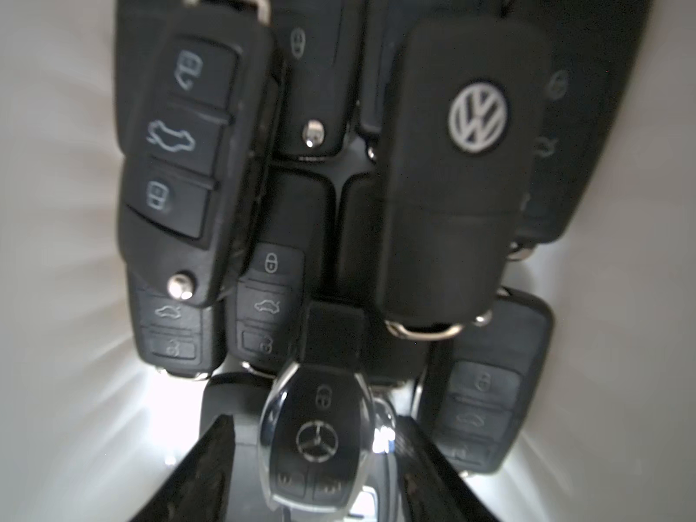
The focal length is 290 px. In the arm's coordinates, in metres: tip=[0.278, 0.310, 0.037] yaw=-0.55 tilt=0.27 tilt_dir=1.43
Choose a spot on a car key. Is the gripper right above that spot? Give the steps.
Car key: pixel (199, 140)
Where the gripper would land: (319, 428)
Offset right in the image ≈ -0.025 m
Offset up in the image ≈ 0.080 m
Image right, in the arm's axes = (cos(yaw), sin(yaw)) = (cos(-0.55), sin(-0.55)) = (0.853, -0.523)
Image up, in the arm's axes = (-sin(yaw), cos(yaw)) = (0.523, 0.853)
Move = offset right * image right + offset up * image up = -0.025 * (0.853, -0.523) + 0.080 * (0.523, 0.853) = (0.021, 0.081) m
New position = tip + move = (0.278, 0.310) + (0.021, 0.081) = (0.299, 0.391) m
Length of the move = sqrt(0.021^2 + 0.081^2) = 0.084 m
Lined up (within 0.02 m)? 0.084 >= 0.02, so no
